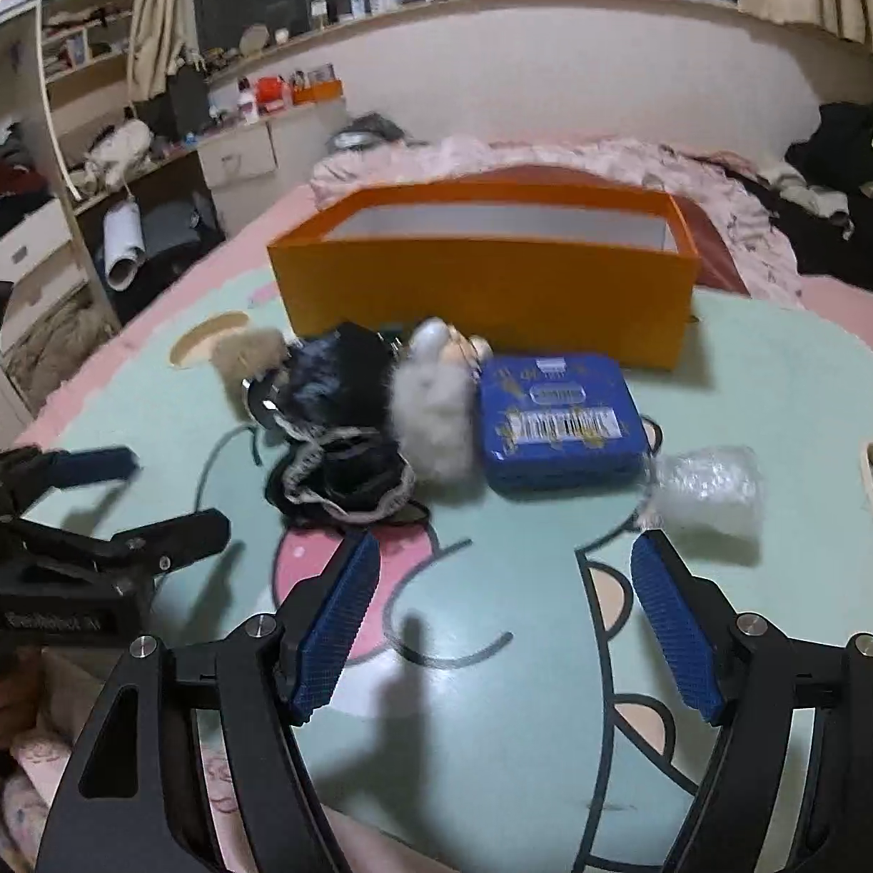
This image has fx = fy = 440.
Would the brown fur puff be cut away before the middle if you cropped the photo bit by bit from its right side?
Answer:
no
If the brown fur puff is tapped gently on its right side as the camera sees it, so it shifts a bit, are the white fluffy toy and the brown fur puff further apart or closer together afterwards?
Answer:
further apart
